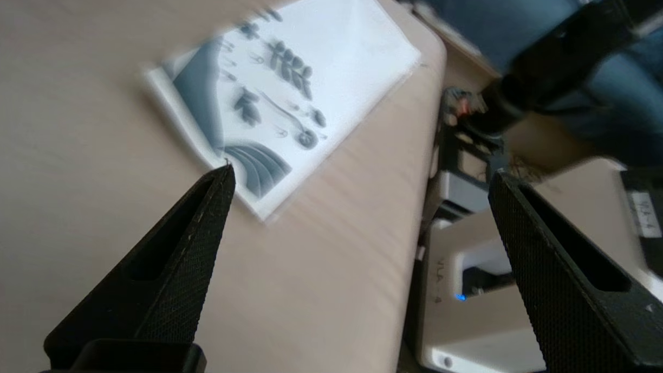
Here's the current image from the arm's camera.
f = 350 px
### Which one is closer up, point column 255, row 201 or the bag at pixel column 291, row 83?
point column 255, row 201

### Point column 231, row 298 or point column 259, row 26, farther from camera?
point column 259, row 26

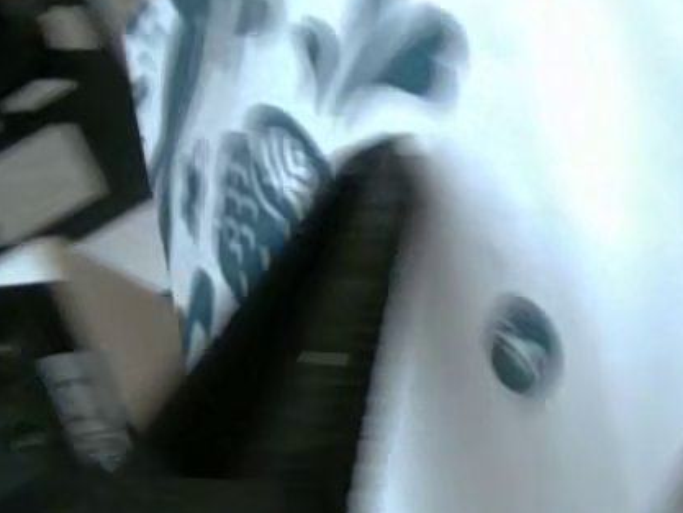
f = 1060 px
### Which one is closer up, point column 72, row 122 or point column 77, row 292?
point column 77, row 292

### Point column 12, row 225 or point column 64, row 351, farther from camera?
point column 12, row 225

